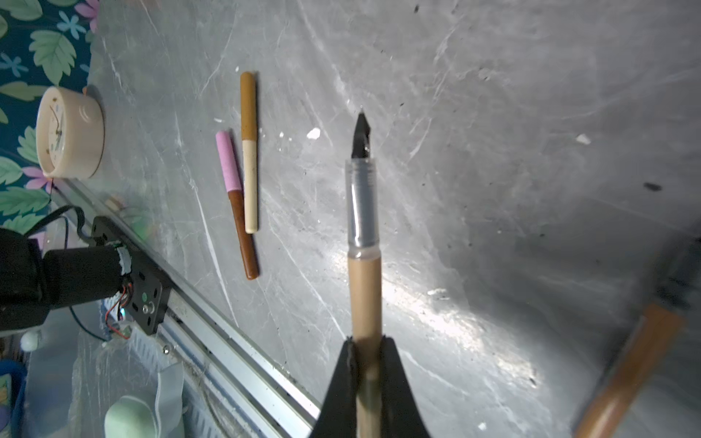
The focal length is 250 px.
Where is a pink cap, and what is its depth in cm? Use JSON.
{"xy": [232, 181], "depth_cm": 23.2}
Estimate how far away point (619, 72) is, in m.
0.123
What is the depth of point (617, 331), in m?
0.123
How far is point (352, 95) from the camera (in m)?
0.188
